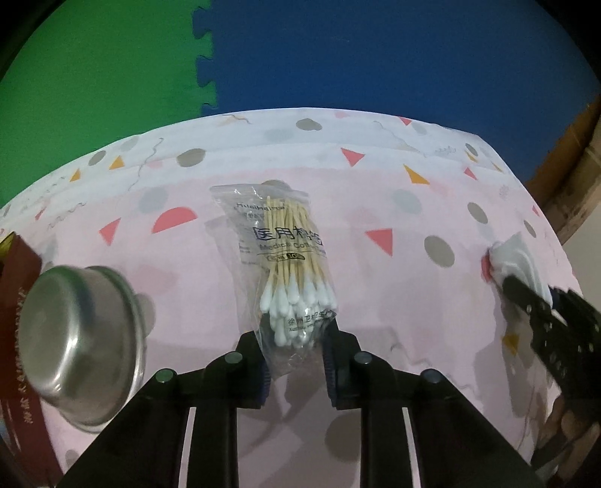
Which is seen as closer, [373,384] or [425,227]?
[373,384]

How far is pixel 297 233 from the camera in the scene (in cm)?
12.7

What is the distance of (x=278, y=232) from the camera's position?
4.94 inches

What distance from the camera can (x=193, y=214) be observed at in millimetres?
166

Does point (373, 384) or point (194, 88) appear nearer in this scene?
point (373, 384)

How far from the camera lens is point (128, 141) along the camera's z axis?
22.3 cm

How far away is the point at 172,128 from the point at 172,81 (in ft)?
0.225

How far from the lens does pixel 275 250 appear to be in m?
0.117

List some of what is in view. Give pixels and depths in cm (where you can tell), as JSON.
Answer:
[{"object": "upturned steel bowl", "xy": [81, 353]}, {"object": "pink patterned tablecloth", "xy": [394, 285], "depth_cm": 14.7}]

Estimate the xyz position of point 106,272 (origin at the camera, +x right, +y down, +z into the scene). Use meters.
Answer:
(-0.145, 0.013, 0.130)

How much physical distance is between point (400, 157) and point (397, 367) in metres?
0.224

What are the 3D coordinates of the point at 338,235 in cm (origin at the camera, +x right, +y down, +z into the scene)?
(2.8, -1.5, 16.6)

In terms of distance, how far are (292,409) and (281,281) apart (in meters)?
0.070

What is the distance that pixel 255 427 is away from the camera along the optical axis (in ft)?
0.313

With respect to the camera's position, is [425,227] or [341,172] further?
[341,172]

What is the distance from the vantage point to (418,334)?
0.423 ft

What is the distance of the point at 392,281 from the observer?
0.149 m

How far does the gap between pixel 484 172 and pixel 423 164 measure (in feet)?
0.498
